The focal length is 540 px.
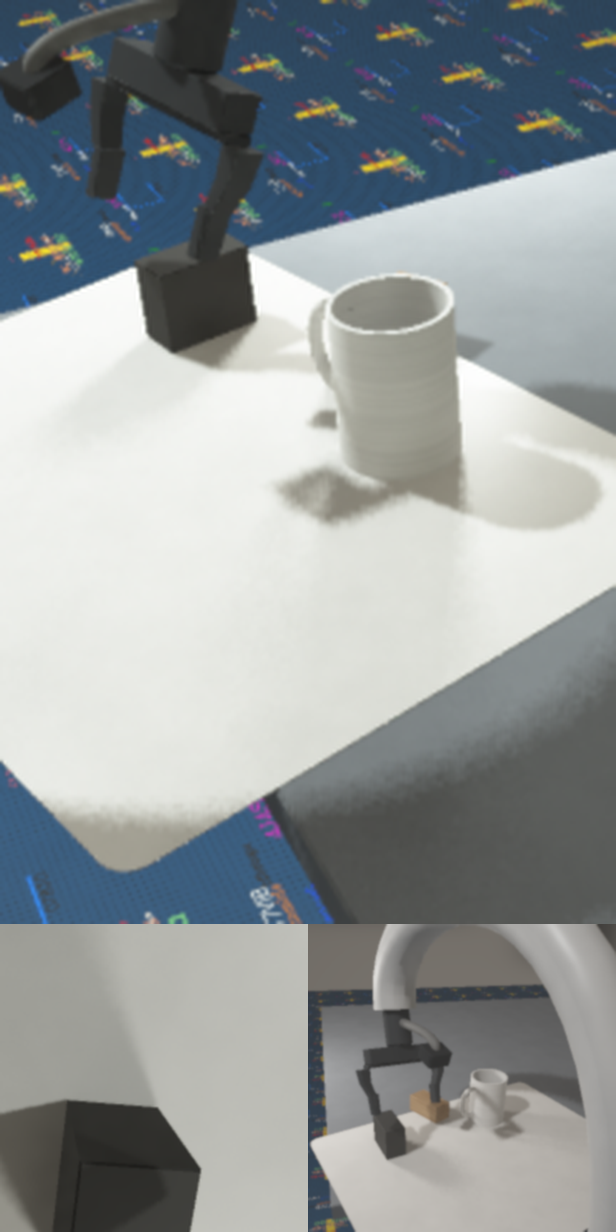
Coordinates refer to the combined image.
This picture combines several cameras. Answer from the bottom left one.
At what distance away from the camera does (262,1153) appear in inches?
9.32

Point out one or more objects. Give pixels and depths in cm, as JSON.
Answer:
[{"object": "box", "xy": [119, 1228], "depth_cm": 16.5}]

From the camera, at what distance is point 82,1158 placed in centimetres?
15.9

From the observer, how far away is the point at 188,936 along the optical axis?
205 mm

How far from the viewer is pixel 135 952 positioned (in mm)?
202

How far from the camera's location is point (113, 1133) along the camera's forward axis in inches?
7.20

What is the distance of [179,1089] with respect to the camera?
8.70 inches

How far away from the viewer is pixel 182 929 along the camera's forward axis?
204mm

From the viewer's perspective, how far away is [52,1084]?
20.9cm
